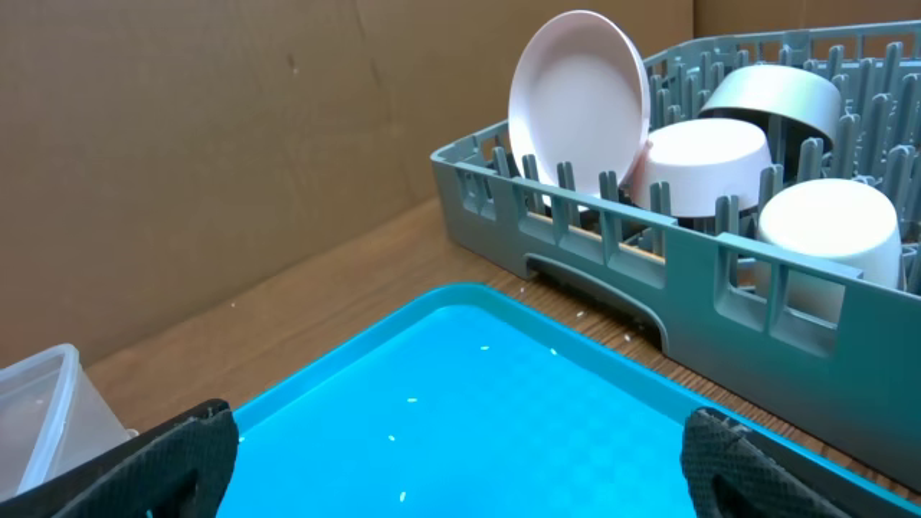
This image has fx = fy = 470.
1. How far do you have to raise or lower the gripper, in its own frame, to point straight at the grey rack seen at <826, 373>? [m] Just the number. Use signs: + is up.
-0.083
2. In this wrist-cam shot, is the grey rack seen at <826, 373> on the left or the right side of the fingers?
right
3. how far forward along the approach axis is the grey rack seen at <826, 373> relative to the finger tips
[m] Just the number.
0.116
